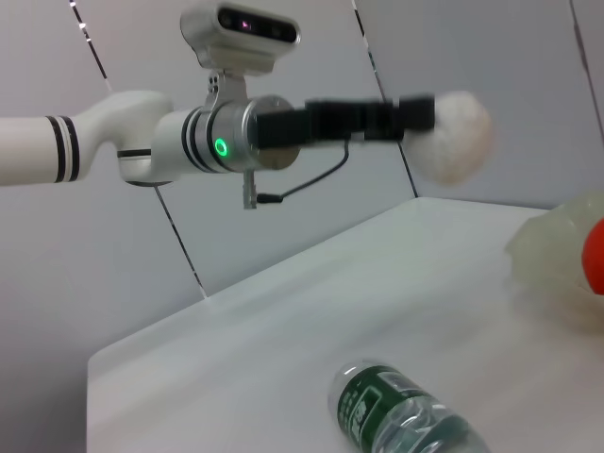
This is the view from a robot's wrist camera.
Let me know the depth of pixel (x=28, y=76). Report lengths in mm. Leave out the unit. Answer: 777
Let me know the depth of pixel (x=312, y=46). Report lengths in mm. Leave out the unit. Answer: 915
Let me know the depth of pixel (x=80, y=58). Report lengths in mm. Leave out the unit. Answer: 796
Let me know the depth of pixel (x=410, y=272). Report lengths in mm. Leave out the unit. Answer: 698
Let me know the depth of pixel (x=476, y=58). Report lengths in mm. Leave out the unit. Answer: 736
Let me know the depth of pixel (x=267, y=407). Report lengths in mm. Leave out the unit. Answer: 520
